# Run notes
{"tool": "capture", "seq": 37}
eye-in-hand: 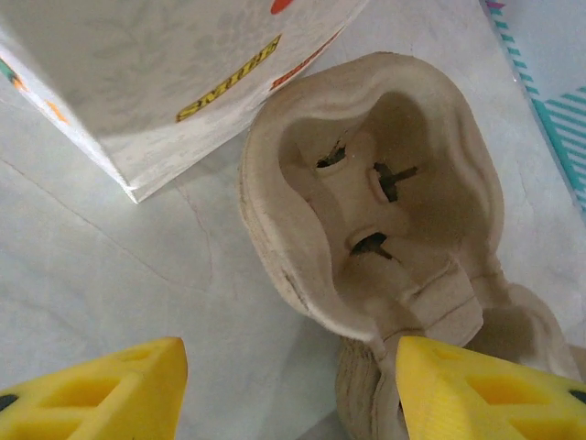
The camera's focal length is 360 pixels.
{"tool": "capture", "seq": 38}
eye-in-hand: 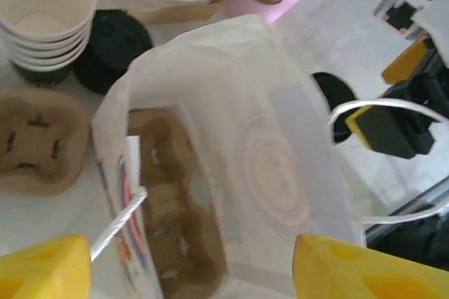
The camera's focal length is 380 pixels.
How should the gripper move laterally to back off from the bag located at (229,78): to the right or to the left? left
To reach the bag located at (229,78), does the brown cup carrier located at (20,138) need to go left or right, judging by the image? right
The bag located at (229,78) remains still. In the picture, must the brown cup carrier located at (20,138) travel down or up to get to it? up
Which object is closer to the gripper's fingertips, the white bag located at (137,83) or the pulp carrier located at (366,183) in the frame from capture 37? the white bag
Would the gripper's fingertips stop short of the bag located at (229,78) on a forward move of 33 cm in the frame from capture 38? no
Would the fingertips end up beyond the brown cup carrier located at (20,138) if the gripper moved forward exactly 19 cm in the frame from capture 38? no
